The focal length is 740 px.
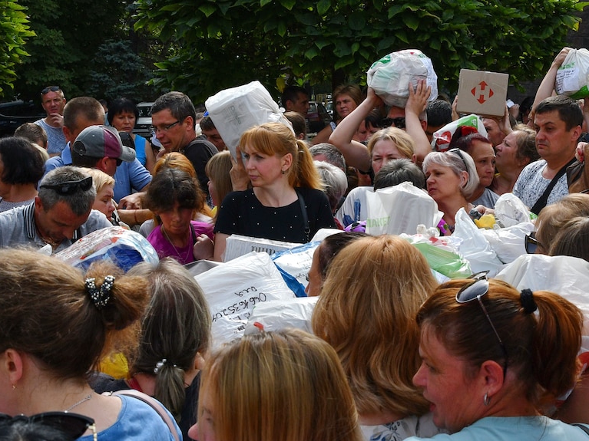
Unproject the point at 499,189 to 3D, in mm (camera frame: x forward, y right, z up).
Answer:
(6167, 1699, 261)

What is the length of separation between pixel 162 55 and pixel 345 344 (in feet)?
73.5

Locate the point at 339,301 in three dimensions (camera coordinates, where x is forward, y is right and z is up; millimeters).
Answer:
(2537, 155, -278)

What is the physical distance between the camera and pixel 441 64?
7.89 m

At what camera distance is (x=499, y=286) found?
2.17m

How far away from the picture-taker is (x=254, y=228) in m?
4.23

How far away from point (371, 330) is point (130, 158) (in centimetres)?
351

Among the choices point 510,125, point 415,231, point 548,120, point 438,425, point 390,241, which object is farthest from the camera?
point 510,125

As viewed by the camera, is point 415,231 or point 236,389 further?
point 415,231

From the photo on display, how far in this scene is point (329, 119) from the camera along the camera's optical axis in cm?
1007

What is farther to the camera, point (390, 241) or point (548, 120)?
point (548, 120)

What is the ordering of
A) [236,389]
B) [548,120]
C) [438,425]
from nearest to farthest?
[236,389], [438,425], [548,120]

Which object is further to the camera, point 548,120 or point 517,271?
point 548,120

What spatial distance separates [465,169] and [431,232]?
47.8 inches

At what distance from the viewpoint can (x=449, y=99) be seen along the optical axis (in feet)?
28.0

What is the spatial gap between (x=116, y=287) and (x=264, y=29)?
229 inches

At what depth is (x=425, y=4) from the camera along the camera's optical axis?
7570mm

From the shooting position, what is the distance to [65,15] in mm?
22114

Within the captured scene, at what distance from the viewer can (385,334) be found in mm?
2453

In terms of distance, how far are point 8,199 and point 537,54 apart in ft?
21.4

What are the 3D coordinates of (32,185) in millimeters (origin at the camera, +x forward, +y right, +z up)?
(4802, -1701, 224)

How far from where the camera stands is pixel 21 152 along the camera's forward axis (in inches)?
187

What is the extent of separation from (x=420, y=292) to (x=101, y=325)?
1.09 meters
